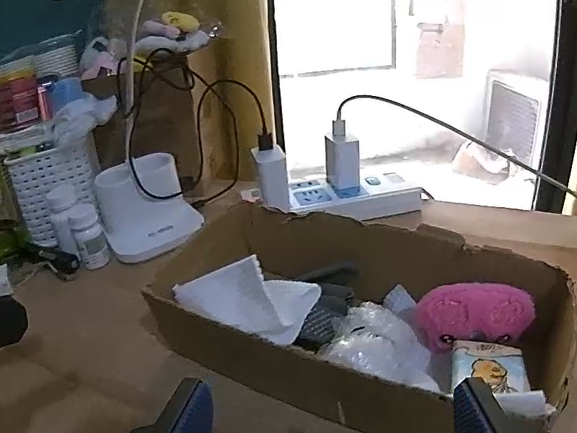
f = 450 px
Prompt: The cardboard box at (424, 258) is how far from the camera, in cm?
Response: Close to 30.9 cm.

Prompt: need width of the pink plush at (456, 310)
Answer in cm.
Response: Somewhere near 3.6 cm.

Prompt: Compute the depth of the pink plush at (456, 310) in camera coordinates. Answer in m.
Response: Maybe 0.269 m.

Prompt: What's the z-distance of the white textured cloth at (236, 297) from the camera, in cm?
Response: The white textured cloth at (236, 297) sits about 27.1 cm away.

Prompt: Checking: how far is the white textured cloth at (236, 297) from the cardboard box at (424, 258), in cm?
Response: Roughly 13.2 cm in a straight line.

